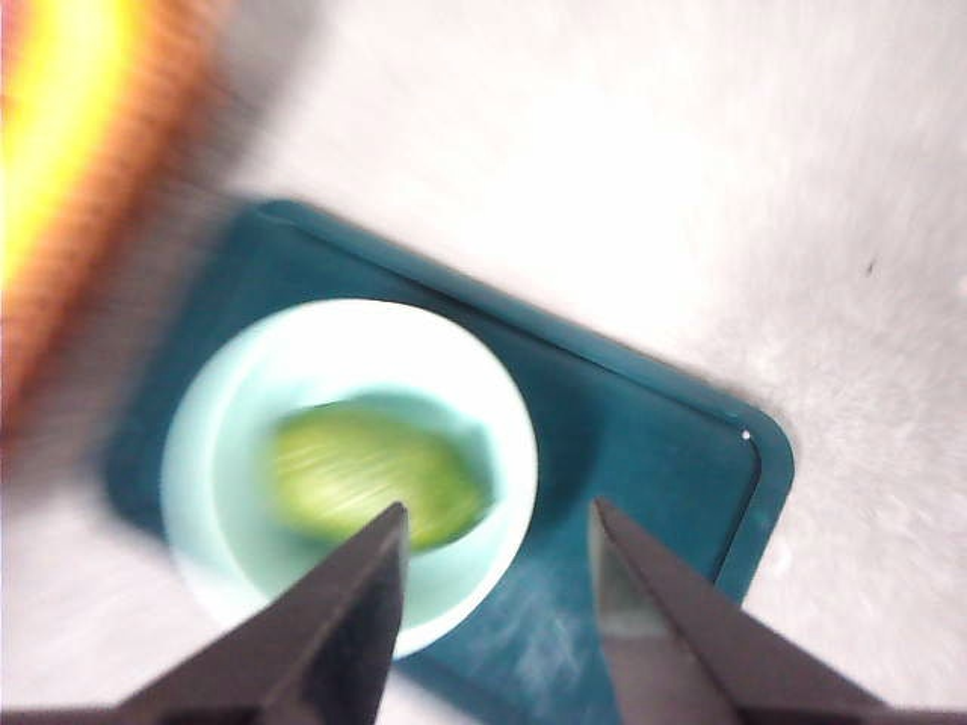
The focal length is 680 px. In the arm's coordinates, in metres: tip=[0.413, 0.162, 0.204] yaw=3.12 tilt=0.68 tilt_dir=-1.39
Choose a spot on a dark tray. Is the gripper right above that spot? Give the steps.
Dark tray: at (632, 431)
Where the gripper would land: (557, 549)
Error right in the image ≈ 0.032 m
Error up in the image ≈ 0.048 m
Image right, in the arm's axes = (cos(yaw), sin(yaw)) = (cos(3.12), sin(3.12)) = (-1.000, 0.022)
Image up, in the arm's axes = (-sin(yaw), cos(yaw)) = (-0.022, -1.000)
Move = error right × image right + error up × image up = 0.032 × (-1.000, 0.022) + 0.048 × (-0.022, -1.000) = (-0.033, -0.047) m
Target = tip + move = (0.413, 0.162) + (-0.033, -0.047) = (0.380, 0.115) m
Distance to move = √((-0.033)² + (-0.047)²) = 0.057 m
Lined up (within 0.02 m)? 0.057 ≥ 0.02, so no
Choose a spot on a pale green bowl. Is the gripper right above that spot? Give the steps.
Pale green bowl: at (318, 354)
Where the gripper would land: (557, 549)
Error right in the image ≈ -0.087 m
Error up in the image ≈ 0.069 m
Image right, in the arm's axes = (cos(yaw), sin(yaw)) = (cos(3.12), sin(3.12)) = (-1.000, 0.022)
Image up, in the arm's axes = (-sin(yaw), cos(yaw)) = (-0.022, -1.000)
Move = error right × image right + error up × image up = -0.087 × (-1.000, 0.022) + 0.069 × (-0.022, -1.000) = (0.085, -0.071) m
Target = tip + move = (0.413, 0.162) + (0.085, -0.071) = (0.498, 0.091) m
Distance to move = √(0.085² + (-0.071)²) = 0.111 m
Lined up (within 0.02 m)? 0.111 ≥ 0.02, so no
